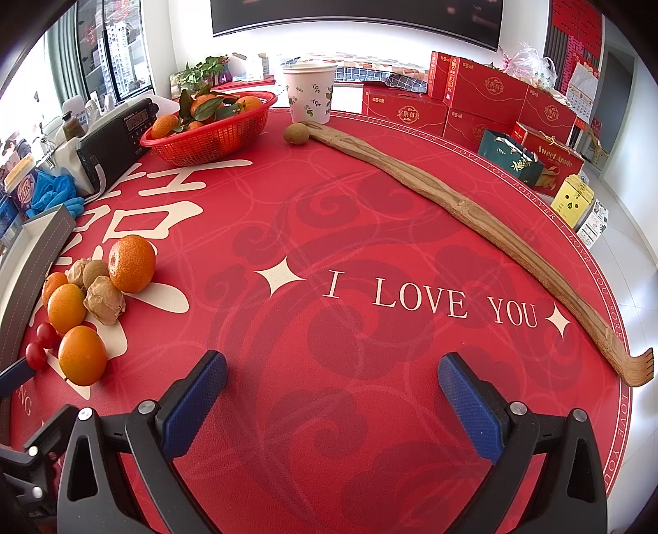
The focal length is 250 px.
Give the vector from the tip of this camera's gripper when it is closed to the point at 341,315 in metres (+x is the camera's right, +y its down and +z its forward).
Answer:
(0.004, -0.019, 0.000)

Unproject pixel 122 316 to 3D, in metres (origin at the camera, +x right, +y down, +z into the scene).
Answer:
(-0.138, 0.023, 0.125)

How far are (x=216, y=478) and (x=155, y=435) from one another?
1.93 inches

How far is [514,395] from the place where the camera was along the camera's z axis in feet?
0.324

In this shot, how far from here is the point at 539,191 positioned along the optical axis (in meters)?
1.001

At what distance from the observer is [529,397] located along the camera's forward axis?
9.7cm

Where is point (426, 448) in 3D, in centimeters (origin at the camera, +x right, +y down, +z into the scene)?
(4.2, 7.4, 8.9)

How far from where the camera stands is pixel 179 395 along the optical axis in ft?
0.233

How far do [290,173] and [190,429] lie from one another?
0.206 metres

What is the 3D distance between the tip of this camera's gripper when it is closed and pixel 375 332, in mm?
24

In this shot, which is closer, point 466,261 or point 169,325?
point 169,325

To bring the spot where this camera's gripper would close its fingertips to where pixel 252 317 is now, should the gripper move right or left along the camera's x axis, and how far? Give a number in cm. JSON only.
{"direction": "left", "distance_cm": 4.3}

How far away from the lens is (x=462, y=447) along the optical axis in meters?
0.087

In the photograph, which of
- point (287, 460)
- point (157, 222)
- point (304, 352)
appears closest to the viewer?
point (287, 460)

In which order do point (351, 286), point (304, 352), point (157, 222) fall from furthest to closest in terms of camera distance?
point (157, 222)
point (351, 286)
point (304, 352)

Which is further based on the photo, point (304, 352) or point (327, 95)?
point (327, 95)

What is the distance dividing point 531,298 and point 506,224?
0.251ft

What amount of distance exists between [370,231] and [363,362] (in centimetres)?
8.9

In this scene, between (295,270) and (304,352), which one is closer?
(304,352)

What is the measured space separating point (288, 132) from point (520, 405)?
0.940 feet

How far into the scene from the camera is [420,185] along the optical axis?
0.188 m

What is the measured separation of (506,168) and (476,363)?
1.104 metres

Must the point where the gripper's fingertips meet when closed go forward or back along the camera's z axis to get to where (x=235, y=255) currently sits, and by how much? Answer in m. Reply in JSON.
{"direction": "forward", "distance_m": 0.024}

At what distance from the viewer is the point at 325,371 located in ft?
0.367

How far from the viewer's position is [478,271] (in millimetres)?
147

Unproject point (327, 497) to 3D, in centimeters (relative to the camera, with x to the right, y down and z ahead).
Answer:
(-0.2, 9.0, 7.8)

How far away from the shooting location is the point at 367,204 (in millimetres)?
183
